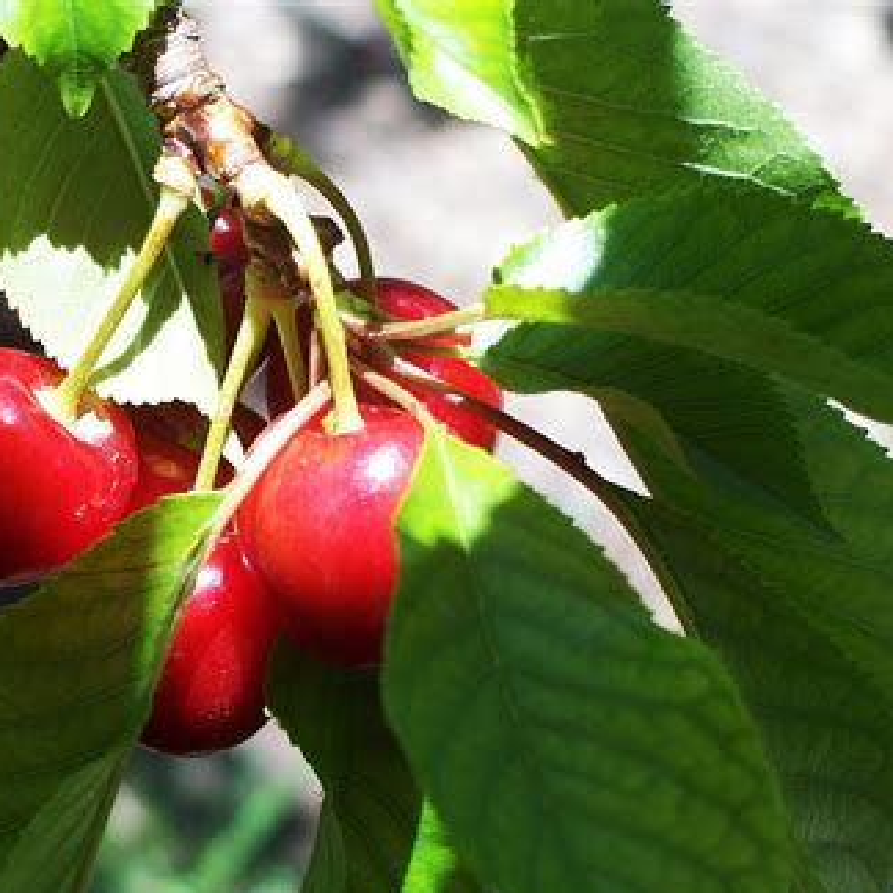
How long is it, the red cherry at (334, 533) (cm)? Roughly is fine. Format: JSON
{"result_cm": 2}

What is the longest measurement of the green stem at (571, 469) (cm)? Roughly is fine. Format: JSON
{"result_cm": 4}

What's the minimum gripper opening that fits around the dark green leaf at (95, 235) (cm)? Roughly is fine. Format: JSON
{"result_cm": 2}

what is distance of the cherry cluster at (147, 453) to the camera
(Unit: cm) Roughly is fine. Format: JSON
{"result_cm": 32}

